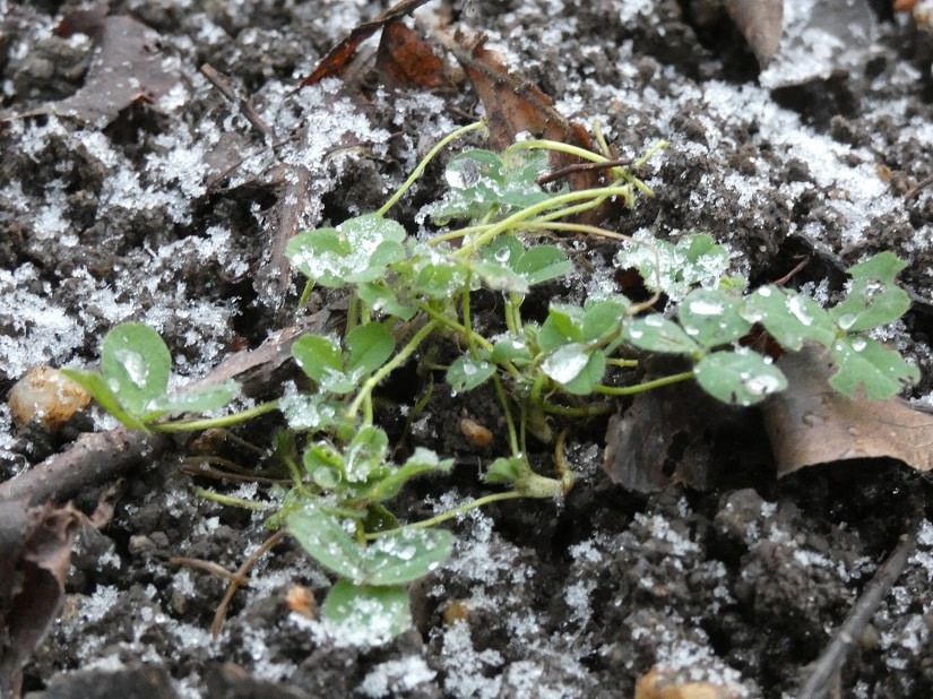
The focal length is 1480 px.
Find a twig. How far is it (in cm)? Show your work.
Pixel: (857, 620)
Endpoints: (806, 698), (915, 531)
Span in pixels = √((915 − 806)² + (698 − 531)²) = 199 px
Real span ≈ 2.4 cm
Distance = focal length × real span ÷ span in pixels = 1480 × 2.4 ÷ 199 = 17.8 cm
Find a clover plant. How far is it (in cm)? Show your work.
Pixel: (498, 362)
Endpoints: (118, 416), (898, 260)
Span in pixels = √((898 − 118)² + (416 − 260)²) = 795 px
Real span ≈ 10.4 cm
Distance = focal length × real span ÷ span in pixels = 1480 × 10.4 ÷ 795 = 19.4 cm
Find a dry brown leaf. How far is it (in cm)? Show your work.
Pixel: (115, 71)
Endpoints: (72, 117), (154, 32)
Span in pixels = √((154 − 72)² + (117 − 32)²) = 118 px
Real span ≈ 2.0 cm
Distance = focal length × real span ÷ span in pixels = 1480 × 2.0 ÷ 118 = 25.1 cm
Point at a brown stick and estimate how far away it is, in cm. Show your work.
Pixel: (236, 100)
Endpoints: (204, 65), (274, 139)
Span in pixels = √((274 − 204)² + (139 − 65)²) = 102 px
Real span ≈ 1.7 cm
Distance = focal length × real span ÷ span in pixels = 1480 × 1.7 ÷ 102 = 24.7 cm
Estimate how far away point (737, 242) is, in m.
0.212
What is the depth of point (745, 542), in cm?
18.5
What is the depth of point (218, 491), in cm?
19.8
